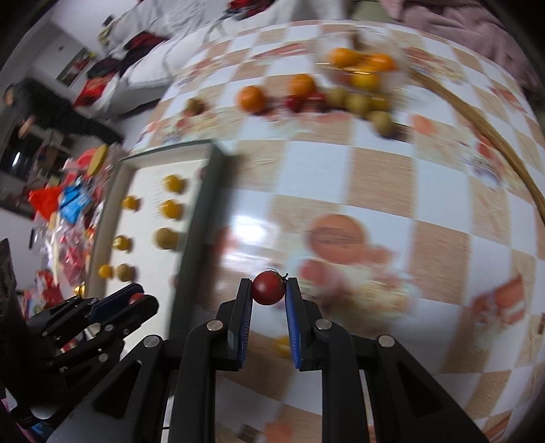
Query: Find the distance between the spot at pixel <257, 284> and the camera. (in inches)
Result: 4.5 in
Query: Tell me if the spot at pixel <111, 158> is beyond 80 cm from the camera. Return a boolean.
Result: false
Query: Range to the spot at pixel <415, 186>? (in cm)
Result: 15.2 cm
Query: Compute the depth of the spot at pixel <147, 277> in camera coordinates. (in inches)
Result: 8.9 in
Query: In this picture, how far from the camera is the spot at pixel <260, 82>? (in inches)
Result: 9.9 in
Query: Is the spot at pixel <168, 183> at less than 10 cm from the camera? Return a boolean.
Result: false
